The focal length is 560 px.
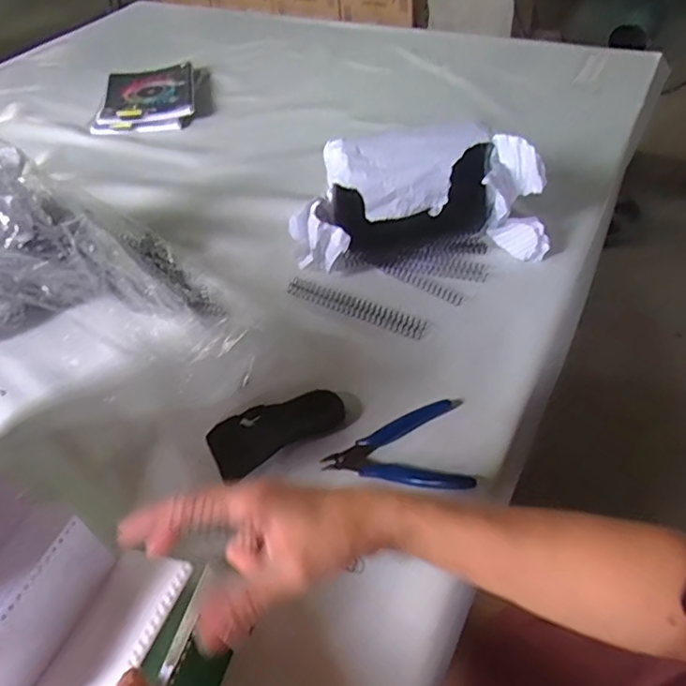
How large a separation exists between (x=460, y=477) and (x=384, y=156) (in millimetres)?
338

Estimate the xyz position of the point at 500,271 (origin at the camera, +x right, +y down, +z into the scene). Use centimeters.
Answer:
(17.4, -7.9, 61.4)

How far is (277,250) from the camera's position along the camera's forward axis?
0.652 meters

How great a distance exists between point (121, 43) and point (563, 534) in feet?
4.659

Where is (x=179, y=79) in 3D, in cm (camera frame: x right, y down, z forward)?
(-28.6, -46.1, 97.4)

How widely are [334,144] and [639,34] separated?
1.147 m

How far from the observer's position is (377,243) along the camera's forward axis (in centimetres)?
62.4

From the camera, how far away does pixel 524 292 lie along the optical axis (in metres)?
0.608

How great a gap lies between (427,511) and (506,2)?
1.539 m

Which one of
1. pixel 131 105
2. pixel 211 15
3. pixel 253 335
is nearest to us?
pixel 253 335

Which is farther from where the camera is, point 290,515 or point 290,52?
point 290,52

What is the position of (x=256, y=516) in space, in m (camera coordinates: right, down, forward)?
(-0.048, 0.097, 0.311)

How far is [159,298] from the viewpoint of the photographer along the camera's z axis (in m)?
0.575

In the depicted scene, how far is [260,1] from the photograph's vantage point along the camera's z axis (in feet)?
6.174

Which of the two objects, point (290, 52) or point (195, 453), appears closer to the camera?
point (195, 453)

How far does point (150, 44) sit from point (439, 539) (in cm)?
135.7

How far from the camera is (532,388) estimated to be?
534mm

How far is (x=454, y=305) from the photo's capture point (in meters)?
0.586

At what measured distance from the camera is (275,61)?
3.729ft

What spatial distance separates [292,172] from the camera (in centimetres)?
78.5

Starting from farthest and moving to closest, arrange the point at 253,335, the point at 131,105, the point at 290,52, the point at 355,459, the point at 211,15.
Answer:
the point at 211,15 → the point at 290,52 → the point at 131,105 → the point at 253,335 → the point at 355,459

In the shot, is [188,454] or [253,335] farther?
[253,335]

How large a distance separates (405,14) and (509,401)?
61.11 inches
